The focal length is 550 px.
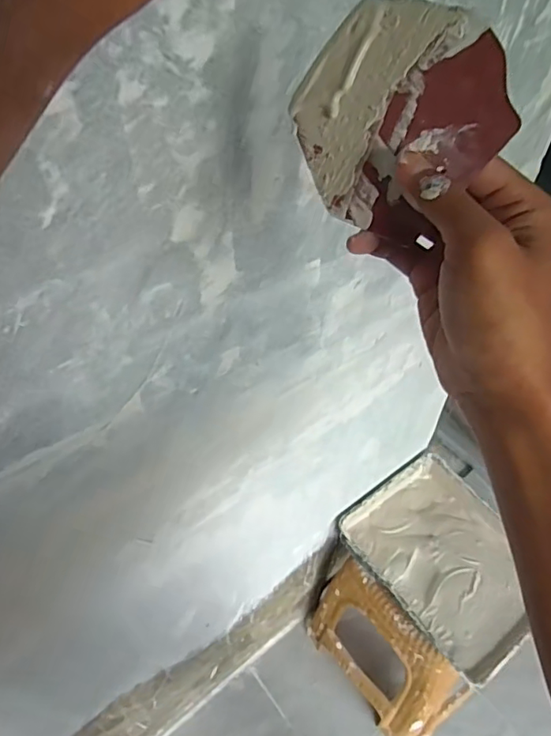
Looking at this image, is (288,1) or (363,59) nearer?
(363,59)

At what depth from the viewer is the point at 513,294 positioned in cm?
22.3

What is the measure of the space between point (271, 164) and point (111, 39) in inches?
5.83

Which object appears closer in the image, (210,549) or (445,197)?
(445,197)

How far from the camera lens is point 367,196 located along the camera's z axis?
27.0cm

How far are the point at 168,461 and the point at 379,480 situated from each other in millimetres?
627

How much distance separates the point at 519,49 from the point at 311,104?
1.157 feet

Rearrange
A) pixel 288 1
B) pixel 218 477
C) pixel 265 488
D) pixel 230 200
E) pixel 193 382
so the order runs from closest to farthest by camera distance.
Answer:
pixel 288 1, pixel 230 200, pixel 193 382, pixel 218 477, pixel 265 488

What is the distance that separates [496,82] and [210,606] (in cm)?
87.9

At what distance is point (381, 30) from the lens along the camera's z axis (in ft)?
0.830

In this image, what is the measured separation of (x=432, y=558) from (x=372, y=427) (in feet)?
1.196

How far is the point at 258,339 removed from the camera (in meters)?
0.531

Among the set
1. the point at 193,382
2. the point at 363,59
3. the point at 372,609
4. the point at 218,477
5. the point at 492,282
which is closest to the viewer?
the point at 492,282

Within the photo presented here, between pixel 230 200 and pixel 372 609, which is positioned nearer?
pixel 230 200

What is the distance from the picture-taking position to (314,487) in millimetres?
878

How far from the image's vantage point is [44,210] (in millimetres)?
316

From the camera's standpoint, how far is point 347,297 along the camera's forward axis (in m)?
0.584

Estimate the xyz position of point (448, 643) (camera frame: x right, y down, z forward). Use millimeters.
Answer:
(293, 464, 930)

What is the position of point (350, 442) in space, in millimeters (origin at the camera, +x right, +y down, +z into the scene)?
(116, 115, 847)

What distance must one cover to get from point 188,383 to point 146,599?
377 millimetres

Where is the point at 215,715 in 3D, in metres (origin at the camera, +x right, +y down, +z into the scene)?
(-0.135, 0.785, 1.244)

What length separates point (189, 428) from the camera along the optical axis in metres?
0.545

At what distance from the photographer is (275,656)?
1384 millimetres
